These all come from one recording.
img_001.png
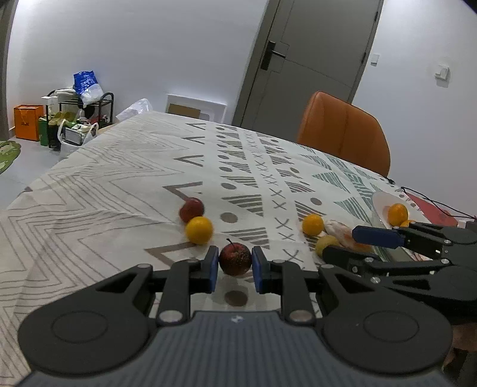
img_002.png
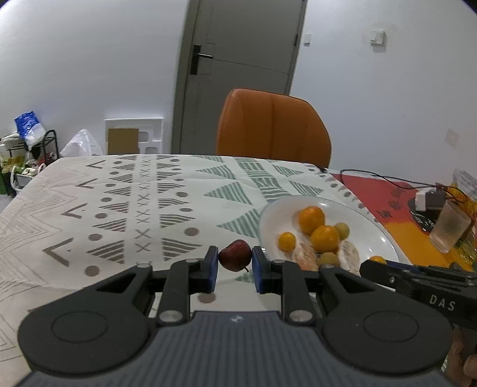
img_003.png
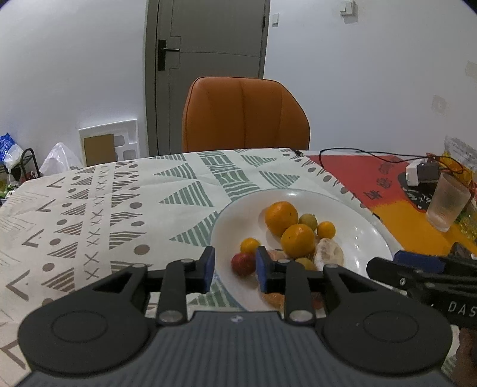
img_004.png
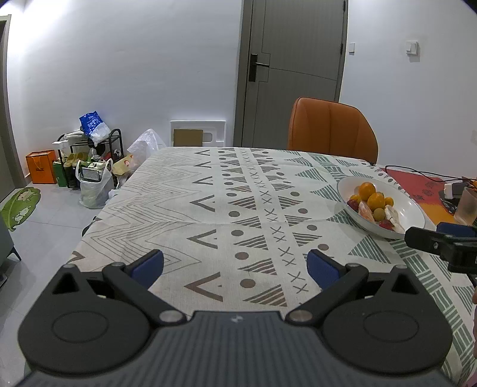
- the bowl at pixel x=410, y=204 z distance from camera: 37.1 centimeters.
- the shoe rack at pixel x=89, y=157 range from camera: 153.9 centimeters.
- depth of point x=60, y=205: 148.2 centimeters.
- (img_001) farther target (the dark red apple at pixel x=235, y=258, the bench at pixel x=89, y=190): The bench.
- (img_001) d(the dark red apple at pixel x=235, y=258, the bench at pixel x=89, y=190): 17.0 centimeters.
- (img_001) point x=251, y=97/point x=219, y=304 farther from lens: Point x=251, y=97.
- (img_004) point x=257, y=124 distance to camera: 175.6 centimeters.
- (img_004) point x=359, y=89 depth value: 134.0 centimeters.
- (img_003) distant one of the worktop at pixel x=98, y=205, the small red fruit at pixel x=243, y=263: The worktop.
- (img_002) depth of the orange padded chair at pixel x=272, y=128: 79.0 centimeters.
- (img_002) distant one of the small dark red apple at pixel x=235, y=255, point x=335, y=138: Point x=335, y=138.
